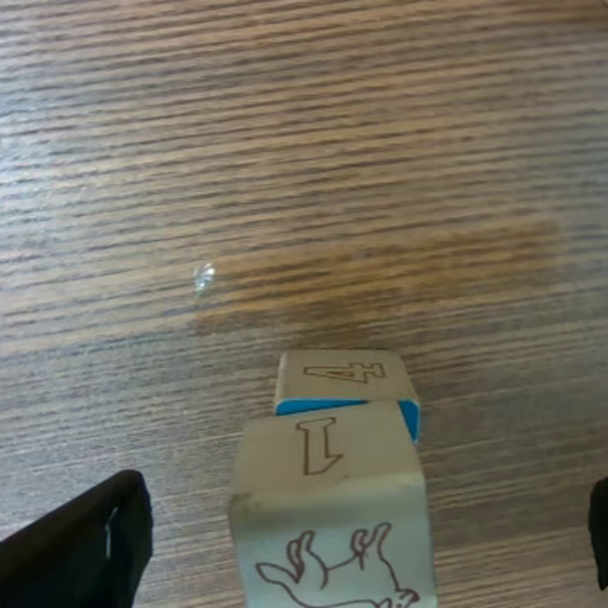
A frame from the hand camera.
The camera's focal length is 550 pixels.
Give me the fingertip distance to the pale numbered cube @ 330,504. 1.4 cm
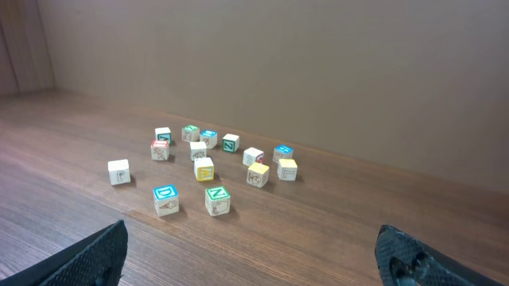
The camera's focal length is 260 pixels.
Give me the fingertip distance to the pale numbered cube @ 165,191. 30.8 cm
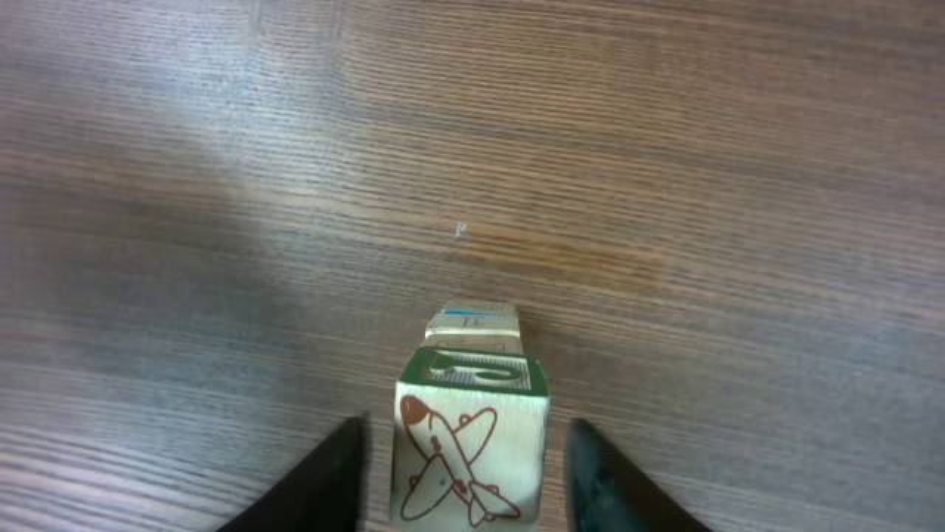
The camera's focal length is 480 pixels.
Give me the fingertip distance to the wooden cube @ 474,401. 0.9 cm
